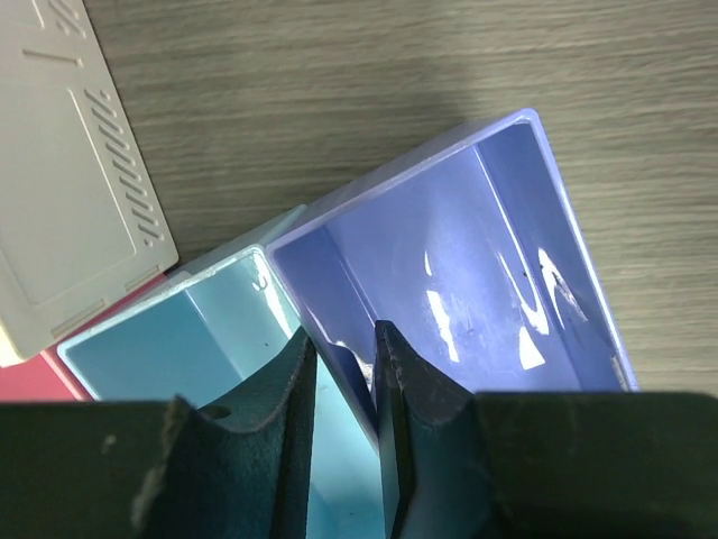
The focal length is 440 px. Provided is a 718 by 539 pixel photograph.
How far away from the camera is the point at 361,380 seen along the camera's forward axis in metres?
0.138

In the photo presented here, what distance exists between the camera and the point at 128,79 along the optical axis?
17.4 centimetres

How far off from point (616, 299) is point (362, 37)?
0.147 m

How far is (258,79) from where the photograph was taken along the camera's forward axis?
0.170 m

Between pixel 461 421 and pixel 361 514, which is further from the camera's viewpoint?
pixel 361 514

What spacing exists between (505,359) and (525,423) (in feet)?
0.566

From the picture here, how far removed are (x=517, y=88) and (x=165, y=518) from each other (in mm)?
173

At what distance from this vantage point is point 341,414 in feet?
0.698

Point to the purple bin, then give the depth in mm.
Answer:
[471,258], 183 mm

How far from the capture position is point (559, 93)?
0.161 m

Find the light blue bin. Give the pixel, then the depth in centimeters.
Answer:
(191, 348), 18.8 centimeters

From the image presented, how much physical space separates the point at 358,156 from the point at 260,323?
3.32 inches

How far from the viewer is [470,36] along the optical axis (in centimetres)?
15.8

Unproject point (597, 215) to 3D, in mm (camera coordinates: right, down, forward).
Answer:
(95, -23, 174)

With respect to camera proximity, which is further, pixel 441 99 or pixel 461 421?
pixel 441 99

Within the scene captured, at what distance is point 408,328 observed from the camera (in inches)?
7.63

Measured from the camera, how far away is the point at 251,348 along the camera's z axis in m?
0.202

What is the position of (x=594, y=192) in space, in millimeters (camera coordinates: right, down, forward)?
(92, -31, 172)

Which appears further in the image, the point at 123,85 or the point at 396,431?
the point at 123,85
